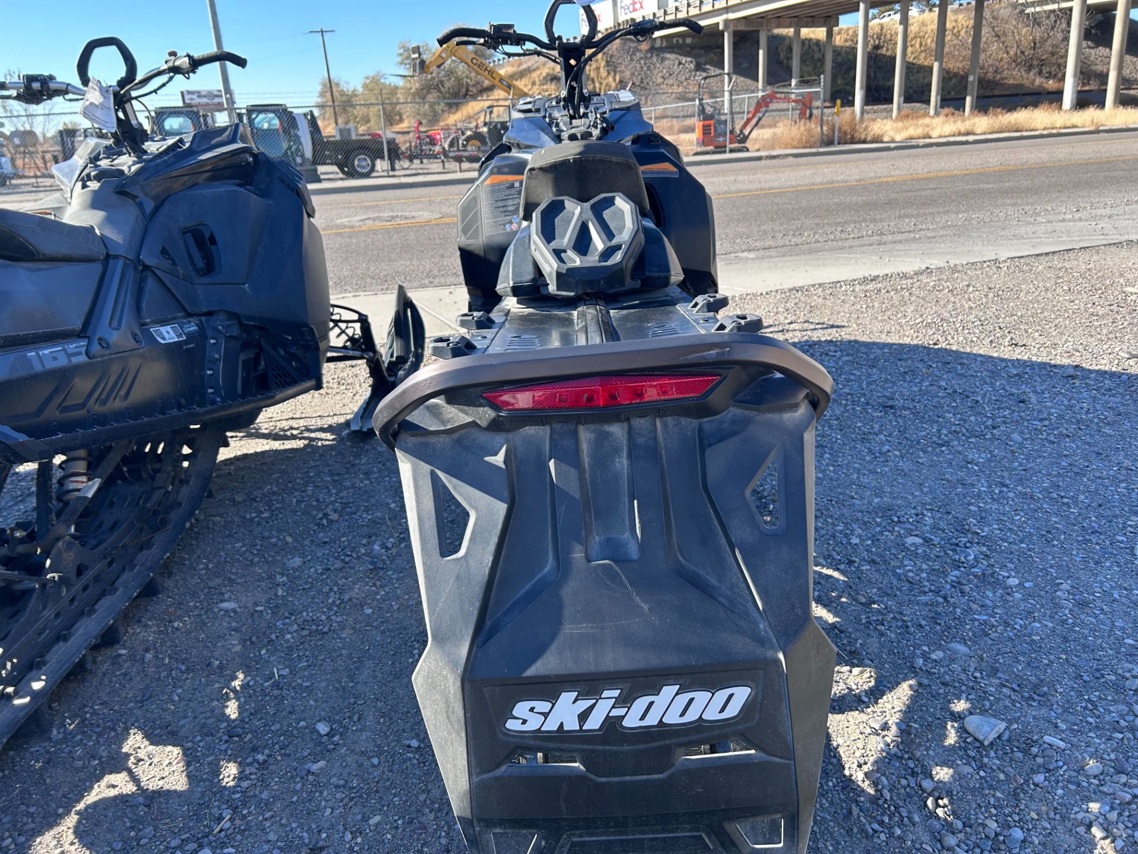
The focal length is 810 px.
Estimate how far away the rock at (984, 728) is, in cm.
227.1
